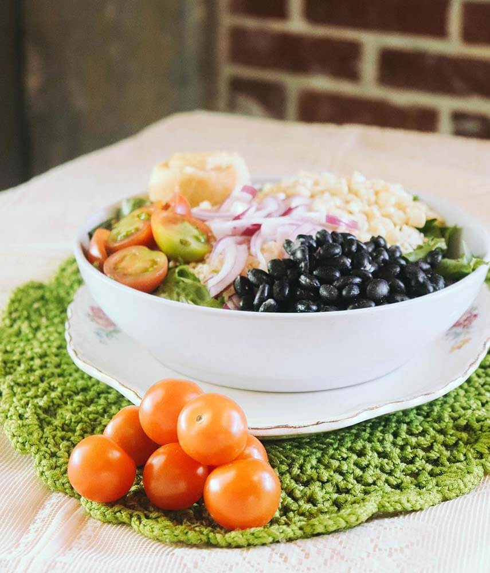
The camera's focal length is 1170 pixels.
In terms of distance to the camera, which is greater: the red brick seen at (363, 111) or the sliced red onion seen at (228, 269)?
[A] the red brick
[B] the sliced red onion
[A] the red brick
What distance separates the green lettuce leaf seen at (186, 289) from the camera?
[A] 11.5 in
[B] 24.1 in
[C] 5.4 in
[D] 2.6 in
[B] 24.1 in
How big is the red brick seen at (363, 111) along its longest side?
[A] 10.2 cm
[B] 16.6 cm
[B] 16.6 cm
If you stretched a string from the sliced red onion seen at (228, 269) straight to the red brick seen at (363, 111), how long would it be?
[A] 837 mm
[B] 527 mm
[A] 837 mm
